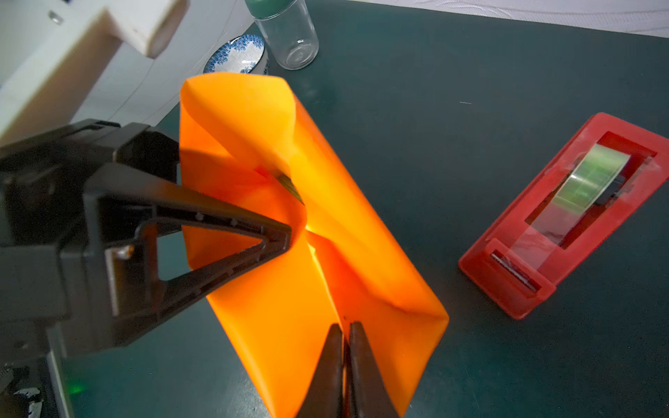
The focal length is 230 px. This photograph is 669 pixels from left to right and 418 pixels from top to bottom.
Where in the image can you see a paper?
[361, 235]

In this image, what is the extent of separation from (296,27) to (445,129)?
27.6cm

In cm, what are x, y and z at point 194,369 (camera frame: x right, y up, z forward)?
(-16.6, -17.3, 25.8)

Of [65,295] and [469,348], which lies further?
[469,348]

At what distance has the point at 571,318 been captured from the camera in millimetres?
189

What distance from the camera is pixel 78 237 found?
0.081 m

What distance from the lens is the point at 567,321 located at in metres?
0.189

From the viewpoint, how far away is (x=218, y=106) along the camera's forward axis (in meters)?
0.110

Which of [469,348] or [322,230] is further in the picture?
[469,348]

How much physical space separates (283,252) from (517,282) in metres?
0.158

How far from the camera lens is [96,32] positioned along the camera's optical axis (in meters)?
0.089

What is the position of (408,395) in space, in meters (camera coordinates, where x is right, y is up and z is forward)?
(0.024, -0.069, 0.090)

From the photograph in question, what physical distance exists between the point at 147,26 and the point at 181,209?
6.8 cm

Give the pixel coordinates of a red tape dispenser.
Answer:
(543, 235)

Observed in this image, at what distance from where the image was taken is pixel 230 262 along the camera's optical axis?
4.62 inches

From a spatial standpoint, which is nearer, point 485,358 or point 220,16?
point 485,358

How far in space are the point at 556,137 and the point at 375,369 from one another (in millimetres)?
304

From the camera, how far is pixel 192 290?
0.341ft

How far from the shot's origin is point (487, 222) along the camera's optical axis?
0.236 metres
